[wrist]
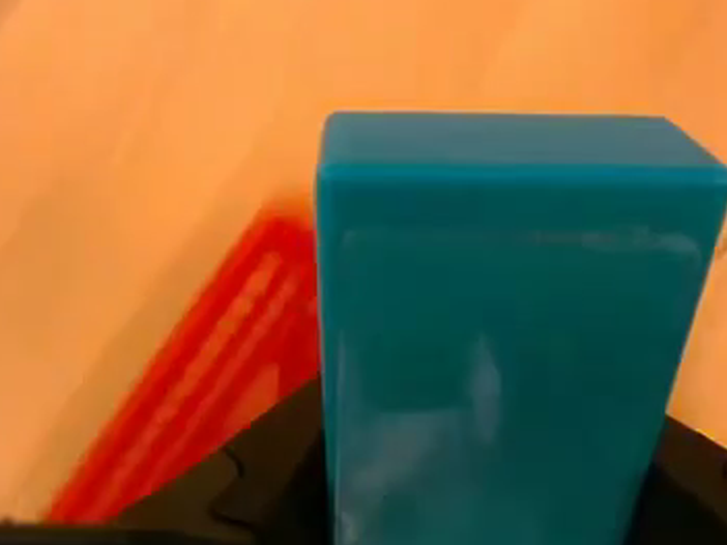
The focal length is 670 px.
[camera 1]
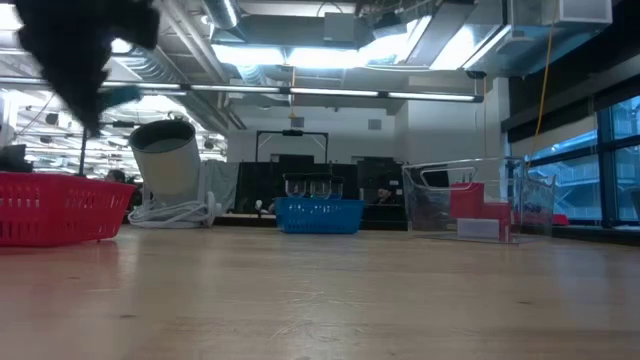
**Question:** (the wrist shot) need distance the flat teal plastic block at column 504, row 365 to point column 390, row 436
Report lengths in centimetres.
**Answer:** roughly 1.4 centimetres

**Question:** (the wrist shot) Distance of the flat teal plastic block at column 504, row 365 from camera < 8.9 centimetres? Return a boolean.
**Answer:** true

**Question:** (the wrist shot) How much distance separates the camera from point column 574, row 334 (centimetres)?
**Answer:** roughly 6.3 centimetres

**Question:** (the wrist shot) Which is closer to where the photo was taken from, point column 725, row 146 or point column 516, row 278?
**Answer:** point column 516, row 278

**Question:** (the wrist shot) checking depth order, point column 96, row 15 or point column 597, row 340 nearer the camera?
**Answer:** point column 597, row 340

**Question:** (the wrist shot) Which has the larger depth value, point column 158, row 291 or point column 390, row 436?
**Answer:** point column 158, row 291

